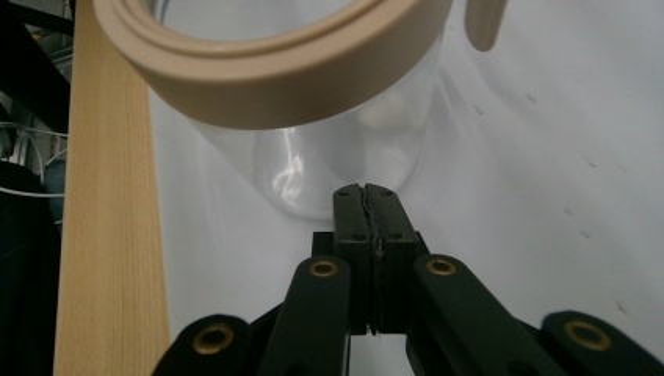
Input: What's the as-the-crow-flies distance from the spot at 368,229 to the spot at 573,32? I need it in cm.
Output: 15
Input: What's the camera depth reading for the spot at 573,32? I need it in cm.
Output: 15
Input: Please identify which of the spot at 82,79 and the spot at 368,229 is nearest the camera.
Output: spot at 368,229
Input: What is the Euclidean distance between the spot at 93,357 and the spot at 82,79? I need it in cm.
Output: 17
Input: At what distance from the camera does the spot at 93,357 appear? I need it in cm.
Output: 14
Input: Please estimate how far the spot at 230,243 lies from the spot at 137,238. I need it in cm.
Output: 5
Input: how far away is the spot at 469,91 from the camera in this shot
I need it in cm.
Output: 15
